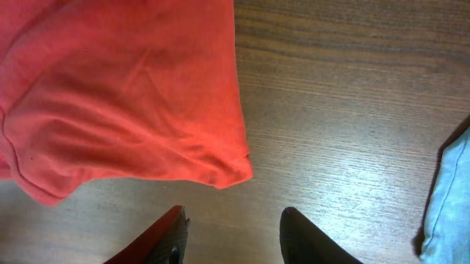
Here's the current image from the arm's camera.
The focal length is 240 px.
The red garment at 120,101 is located 17 cm from the end effector's fingertips.
The end effector points straight at the cloth at 446,245 after shifting 20 cm right and 12 cm down.
By my estimate, the cloth at 446,245 is 22 cm from the camera.
